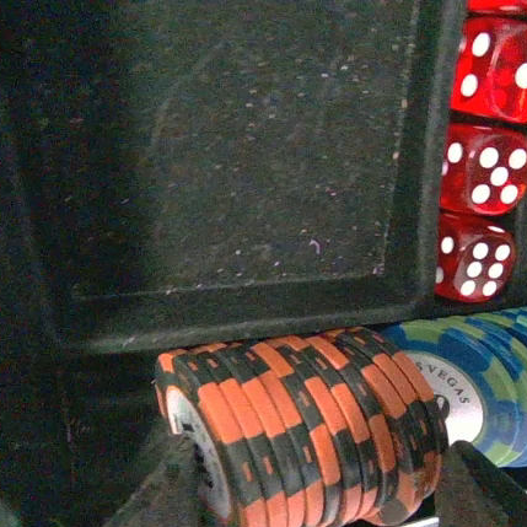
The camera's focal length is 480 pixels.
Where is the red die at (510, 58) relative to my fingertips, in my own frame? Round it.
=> 4 cm to the right, 7 cm up, 4 cm forward
